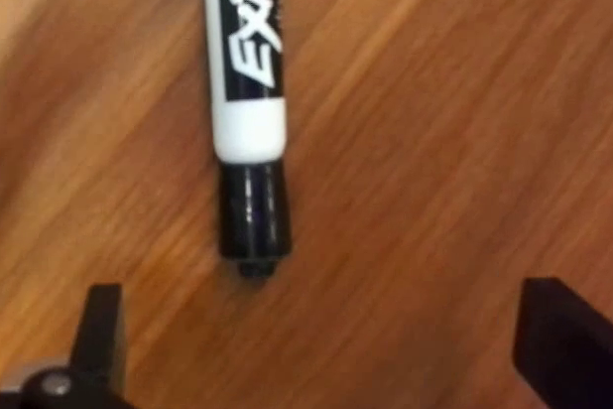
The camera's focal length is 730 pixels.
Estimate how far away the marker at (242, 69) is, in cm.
16.0
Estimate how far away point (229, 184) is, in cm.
17.2
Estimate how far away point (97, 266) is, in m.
0.182
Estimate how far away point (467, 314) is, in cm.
19.4
